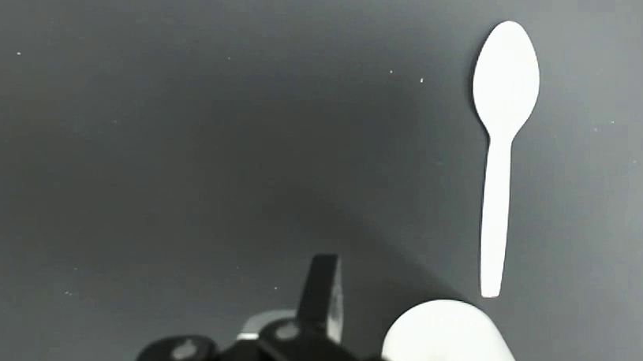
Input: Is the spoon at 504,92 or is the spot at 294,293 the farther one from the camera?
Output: The spot at 294,293
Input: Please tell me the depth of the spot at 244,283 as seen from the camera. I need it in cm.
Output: 32 centimetres
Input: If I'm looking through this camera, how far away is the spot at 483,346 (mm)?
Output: 274 millimetres
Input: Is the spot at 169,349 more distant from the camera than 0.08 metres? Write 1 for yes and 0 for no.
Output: 1
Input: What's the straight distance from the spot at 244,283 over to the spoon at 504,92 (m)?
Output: 0.17 metres
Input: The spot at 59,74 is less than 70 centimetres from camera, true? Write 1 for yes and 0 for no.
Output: 1
